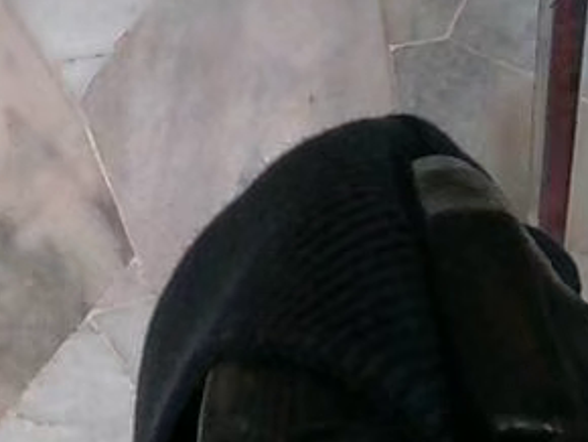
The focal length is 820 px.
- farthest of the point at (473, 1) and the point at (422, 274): The point at (473, 1)
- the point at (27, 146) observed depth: 74 cm
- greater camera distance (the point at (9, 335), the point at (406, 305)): The point at (9, 335)
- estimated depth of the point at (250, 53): 75 cm
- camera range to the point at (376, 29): 75 cm
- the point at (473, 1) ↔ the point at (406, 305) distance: 73 cm
